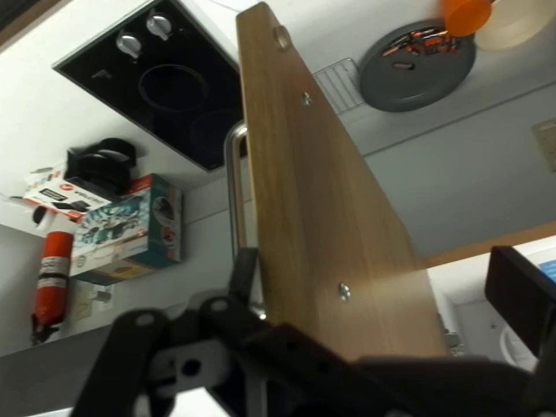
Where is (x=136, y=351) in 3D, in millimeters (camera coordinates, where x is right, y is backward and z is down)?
(-32, -97, 32)

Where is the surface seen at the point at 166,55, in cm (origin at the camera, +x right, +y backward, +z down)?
(-21.2, -81.6, -29.2)

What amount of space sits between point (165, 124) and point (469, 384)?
966 millimetres

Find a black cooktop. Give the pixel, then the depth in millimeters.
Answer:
[171,87], 884 millimeters

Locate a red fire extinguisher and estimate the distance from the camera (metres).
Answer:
(52, 304), 1.225 metres

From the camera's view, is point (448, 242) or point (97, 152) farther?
point (97, 152)

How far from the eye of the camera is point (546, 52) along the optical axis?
0.904m

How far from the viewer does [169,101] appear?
0.916 m

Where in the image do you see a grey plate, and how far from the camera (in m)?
(402, 95), 0.948 m

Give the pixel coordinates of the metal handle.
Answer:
(233, 191)

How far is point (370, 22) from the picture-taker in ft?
2.642

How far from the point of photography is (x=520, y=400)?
7.5 cm

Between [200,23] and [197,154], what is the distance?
37.8 centimetres

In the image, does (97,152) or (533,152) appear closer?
(533,152)

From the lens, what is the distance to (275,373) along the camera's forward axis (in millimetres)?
87

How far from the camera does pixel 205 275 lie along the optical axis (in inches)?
44.54

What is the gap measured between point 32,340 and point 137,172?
0.588m

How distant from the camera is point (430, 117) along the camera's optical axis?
39.65 inches

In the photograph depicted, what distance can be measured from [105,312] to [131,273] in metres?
0.168

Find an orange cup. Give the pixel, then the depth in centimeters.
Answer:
(463, 18), 72.9 centimeters

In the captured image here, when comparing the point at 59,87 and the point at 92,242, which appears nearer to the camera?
the point at 59,87

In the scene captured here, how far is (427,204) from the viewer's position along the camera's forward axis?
94.5 cm

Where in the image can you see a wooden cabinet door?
(315,191)
